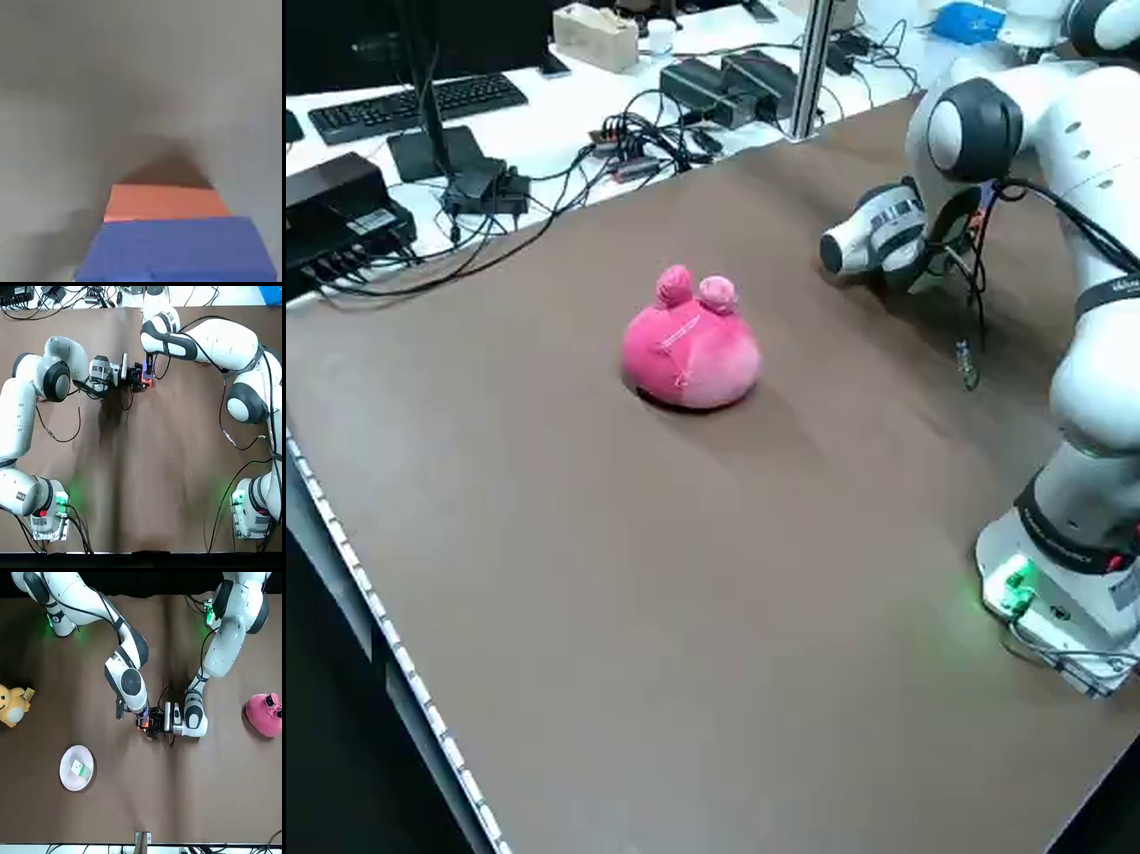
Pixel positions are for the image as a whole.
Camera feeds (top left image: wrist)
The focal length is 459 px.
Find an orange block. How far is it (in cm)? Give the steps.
Location: (163, 203)
Edge pixels: (107, 203), (222, 199)
Apparent span = √((222 − 107)² + (203 − 199)²) = 115 px
Physical span ≈ 6.2 cm
Depth = focal length × physical span / apparent span = 459 × 6.2 / 115 = 24.7 cm
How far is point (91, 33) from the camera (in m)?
0.24
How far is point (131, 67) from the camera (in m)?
0.25
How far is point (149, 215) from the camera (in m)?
0.21
